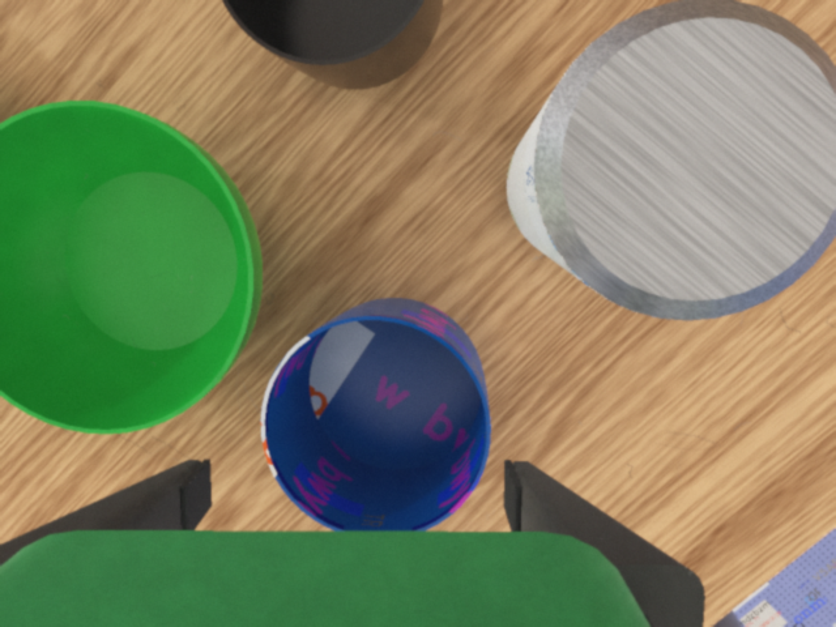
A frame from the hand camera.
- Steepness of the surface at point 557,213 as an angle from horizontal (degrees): 45
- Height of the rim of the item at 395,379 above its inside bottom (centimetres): 5
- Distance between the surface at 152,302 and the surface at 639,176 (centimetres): 19
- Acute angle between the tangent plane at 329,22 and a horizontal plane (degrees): 0
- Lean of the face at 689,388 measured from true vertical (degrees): 90
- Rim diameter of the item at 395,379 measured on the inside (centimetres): 7
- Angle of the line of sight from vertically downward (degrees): 10
